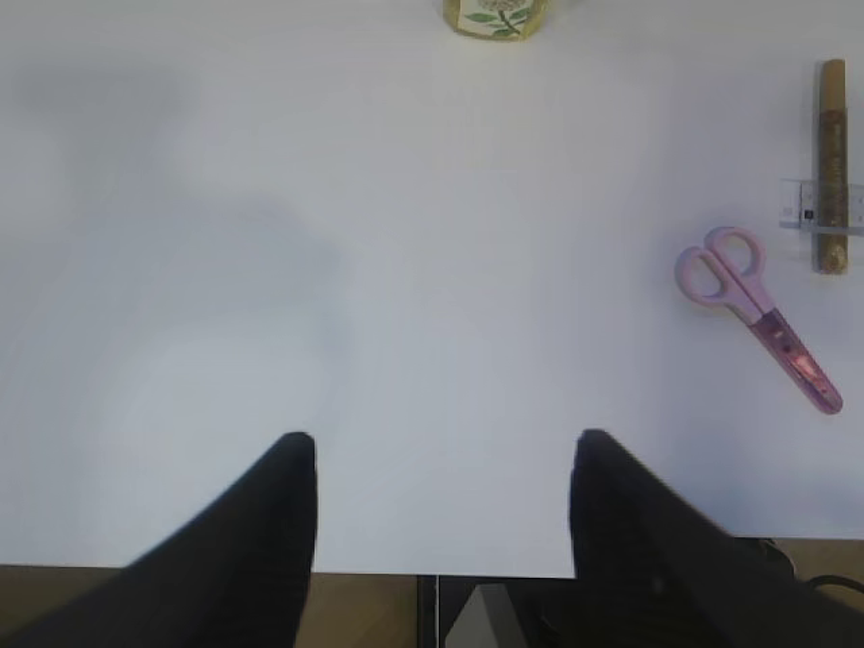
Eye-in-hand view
gripper approach distance the bottle (m)	0.311
the pink scissors from gripper fingertips (m)	0.327
lateral correction for the bottle	right
gripper line to the bottle, vertical (wrist cam) (m; count up as positive)	+0.087
